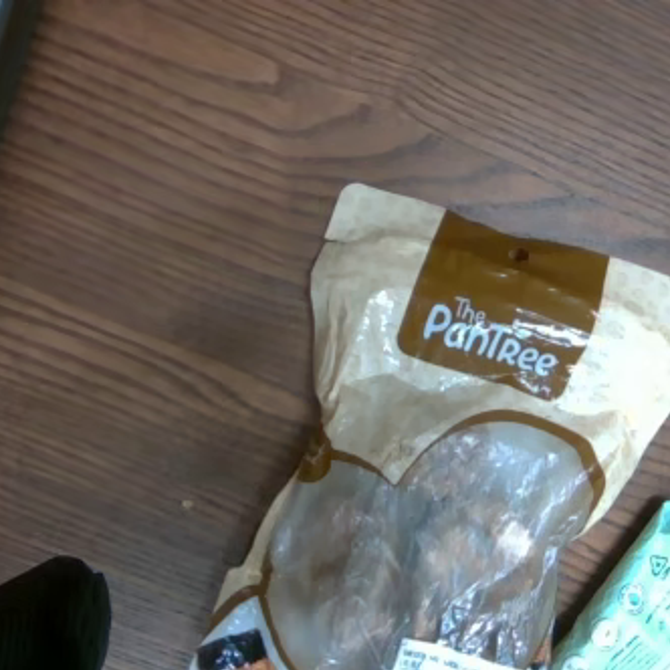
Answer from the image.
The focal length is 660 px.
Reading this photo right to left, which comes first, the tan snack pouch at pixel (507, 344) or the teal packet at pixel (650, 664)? The teal packet.
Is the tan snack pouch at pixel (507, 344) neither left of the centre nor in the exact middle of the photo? Yes.
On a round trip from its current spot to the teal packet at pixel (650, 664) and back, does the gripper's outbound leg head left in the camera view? No.
